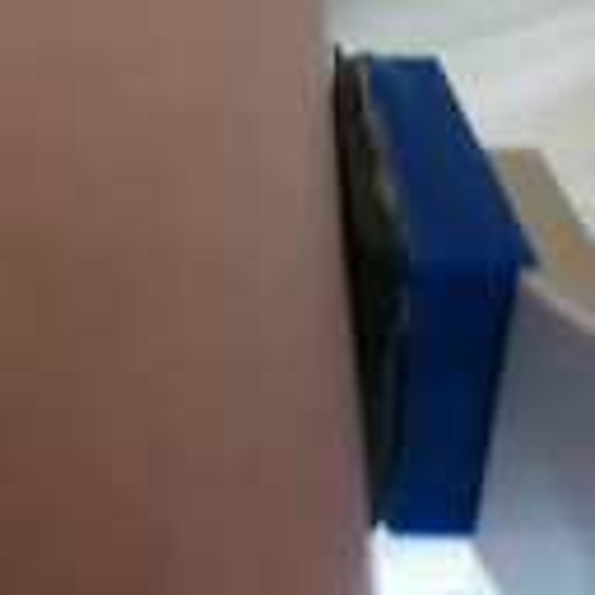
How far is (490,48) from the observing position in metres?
0.118

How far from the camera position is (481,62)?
11.9 cm

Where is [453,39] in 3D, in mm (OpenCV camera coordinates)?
(31, -39, 117)

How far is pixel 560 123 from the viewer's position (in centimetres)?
12.5

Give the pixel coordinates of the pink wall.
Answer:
(165, 304)

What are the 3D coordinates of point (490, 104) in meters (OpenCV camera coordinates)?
(0.041, -0.031, 0.123)

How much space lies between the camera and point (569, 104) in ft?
0.407

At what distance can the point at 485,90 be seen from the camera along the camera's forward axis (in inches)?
4.80

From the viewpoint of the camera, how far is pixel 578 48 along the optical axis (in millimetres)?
118

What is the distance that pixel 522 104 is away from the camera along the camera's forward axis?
0.123 metres

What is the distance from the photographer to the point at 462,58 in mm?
119
